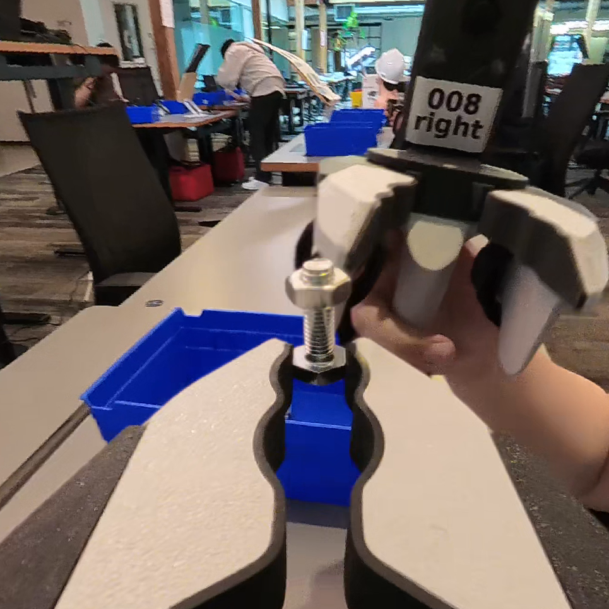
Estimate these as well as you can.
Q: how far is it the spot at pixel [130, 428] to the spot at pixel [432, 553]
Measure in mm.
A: 58 millimetres
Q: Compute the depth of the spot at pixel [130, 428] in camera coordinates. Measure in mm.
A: 93 millimetres
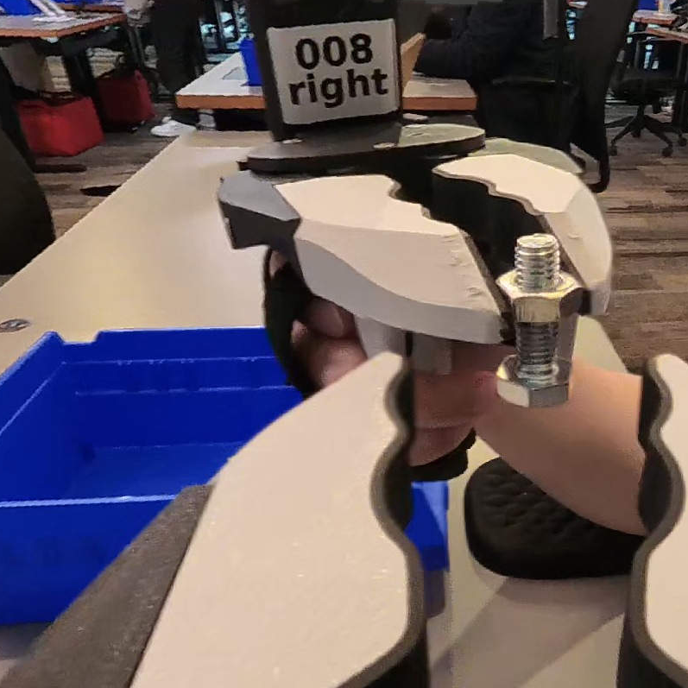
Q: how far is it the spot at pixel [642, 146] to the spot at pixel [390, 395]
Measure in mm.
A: 5270 millimetres
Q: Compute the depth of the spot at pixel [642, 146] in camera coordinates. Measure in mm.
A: 4706 millimetres
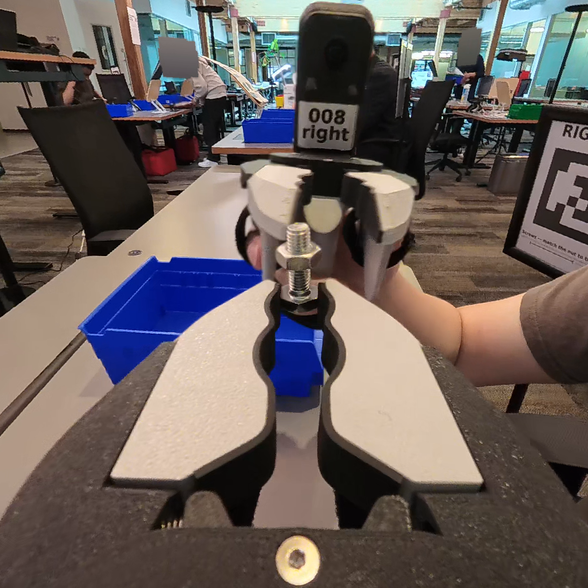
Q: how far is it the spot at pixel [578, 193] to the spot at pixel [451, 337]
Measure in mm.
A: 475 millimetres
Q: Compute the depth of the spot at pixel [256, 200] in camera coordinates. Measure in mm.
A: 153 millimetres
